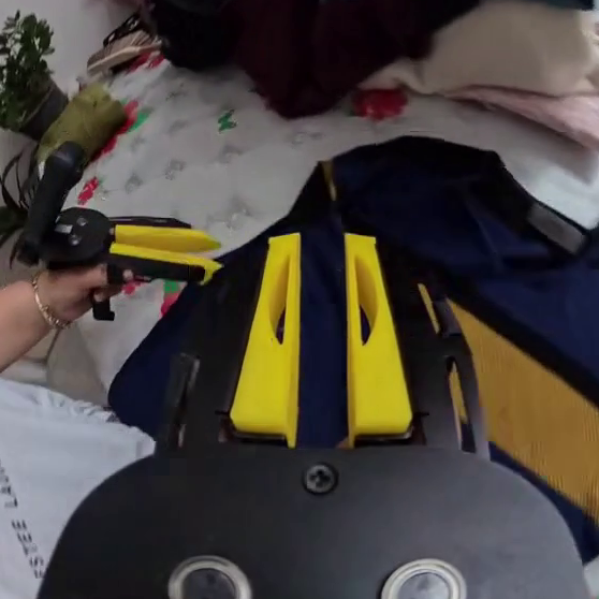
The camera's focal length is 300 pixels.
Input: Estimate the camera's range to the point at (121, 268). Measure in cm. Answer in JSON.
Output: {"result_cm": 25.2}
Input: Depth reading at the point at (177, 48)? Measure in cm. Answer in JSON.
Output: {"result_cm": 53.6}
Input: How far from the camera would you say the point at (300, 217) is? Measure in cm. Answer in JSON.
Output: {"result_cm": 38.8}
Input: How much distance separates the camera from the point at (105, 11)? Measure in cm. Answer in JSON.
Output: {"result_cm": 89.6}
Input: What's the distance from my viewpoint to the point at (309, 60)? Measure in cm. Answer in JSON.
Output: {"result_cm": 38.8}
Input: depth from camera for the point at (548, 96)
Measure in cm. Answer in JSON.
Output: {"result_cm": 25.1}
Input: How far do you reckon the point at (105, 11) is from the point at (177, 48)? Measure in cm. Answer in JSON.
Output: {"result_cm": 118.7}
